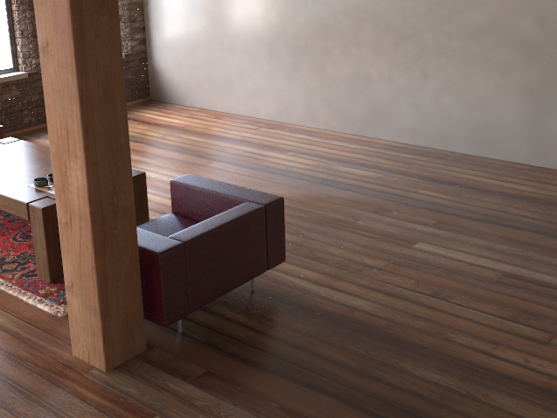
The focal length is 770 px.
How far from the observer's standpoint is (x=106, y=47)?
3702 millimetres

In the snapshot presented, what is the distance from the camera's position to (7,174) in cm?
564

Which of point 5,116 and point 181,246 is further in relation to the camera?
point 5,116

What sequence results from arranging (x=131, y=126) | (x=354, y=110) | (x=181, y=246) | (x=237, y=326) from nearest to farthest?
1. (x=181, y=246)
2. (x=237, y=326)
3. (x=354, y=110)
4. (x=131, y=126)

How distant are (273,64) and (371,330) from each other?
16.3 feet

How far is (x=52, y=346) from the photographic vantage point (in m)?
4.44

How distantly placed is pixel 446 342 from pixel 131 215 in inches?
73.5

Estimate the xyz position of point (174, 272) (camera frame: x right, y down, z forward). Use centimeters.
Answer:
(-57, 34, 426)

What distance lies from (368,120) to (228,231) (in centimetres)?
408

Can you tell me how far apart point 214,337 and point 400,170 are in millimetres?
3297

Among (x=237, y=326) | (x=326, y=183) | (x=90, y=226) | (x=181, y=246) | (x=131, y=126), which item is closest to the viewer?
(x=90, y=226)

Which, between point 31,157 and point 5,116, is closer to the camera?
point 31,157

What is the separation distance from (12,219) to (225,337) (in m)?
2.62

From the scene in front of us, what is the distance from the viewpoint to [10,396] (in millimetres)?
3997

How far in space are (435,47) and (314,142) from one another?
1.61 m

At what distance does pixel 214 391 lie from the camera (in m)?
4.01

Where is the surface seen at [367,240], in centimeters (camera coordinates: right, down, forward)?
(65, 23, 574)

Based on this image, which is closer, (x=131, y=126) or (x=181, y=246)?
(x=181, y=246)

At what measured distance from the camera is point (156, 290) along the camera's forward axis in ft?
14.0

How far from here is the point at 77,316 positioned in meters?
4.20

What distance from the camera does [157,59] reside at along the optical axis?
1007 cm

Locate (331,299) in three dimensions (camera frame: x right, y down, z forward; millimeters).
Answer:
(330, 558, 4902)

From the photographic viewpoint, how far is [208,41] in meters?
9.40
